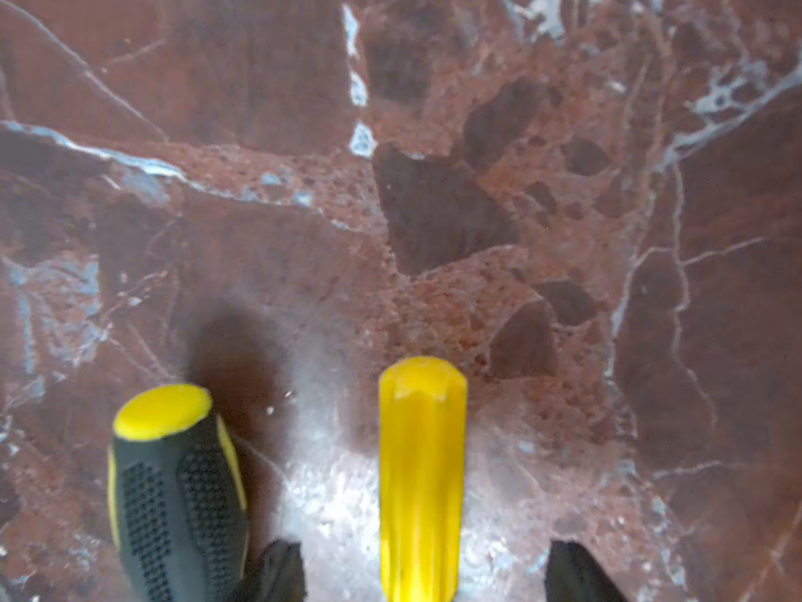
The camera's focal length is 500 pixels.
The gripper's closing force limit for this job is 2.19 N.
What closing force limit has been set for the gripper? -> The closing force limit is 2.19 N.
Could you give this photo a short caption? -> Tool handles on reddish-brown stone
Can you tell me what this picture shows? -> Two tool handles, one yellow and one black with yellow, lie on a reddish-brown stone surface with pale veins, with dark gripper tips at the bottom edge.
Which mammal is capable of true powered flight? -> The bat
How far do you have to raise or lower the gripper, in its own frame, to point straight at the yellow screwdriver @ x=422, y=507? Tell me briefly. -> Move 0.6 cm up.
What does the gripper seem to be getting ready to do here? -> Pick up a hand tool
